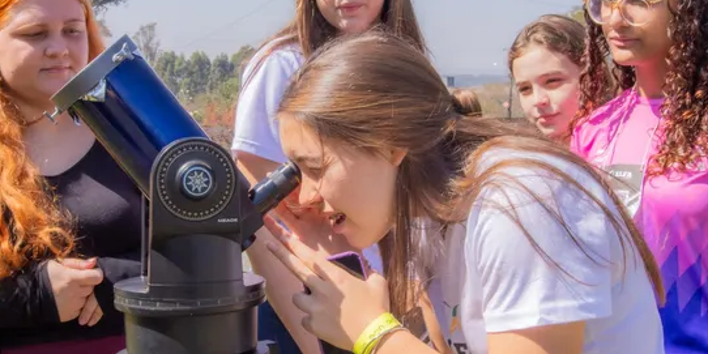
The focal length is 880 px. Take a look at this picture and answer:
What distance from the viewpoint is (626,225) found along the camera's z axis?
122 centimetres

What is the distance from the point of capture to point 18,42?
1798 millimetres

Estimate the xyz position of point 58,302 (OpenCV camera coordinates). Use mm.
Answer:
(-545, 231, 1599)

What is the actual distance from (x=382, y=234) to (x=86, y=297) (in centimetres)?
64

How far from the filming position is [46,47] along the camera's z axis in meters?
1.81

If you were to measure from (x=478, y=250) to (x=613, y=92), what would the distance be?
1.20 meters

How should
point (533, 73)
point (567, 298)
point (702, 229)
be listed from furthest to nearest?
1. point (533, 73)
2. point (702, 229)
3. point (567, 298)

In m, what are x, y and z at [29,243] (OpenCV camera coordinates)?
(-0.62, 0.13, 1.65)

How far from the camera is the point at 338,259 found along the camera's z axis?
1360 millimetres

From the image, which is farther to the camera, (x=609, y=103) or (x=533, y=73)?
(x=533, y=73)

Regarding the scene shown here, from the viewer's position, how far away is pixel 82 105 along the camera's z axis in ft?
3.86

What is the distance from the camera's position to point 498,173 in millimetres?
1144

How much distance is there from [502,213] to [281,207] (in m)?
0.75

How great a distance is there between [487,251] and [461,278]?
186 mm

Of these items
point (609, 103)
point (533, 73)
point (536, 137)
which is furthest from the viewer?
point (533, 73)

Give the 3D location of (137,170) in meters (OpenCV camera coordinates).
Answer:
(-0.29, -0.01, 1.17)

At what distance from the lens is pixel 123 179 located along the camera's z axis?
1.80 meters

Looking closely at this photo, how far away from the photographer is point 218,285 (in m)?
1.06

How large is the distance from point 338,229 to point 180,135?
0.94ft

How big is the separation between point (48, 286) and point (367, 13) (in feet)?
3.16

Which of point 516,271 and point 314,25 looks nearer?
point 516,271

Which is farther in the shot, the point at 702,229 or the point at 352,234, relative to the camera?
the point at 702,229

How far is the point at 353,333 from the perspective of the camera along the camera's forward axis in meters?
1.18
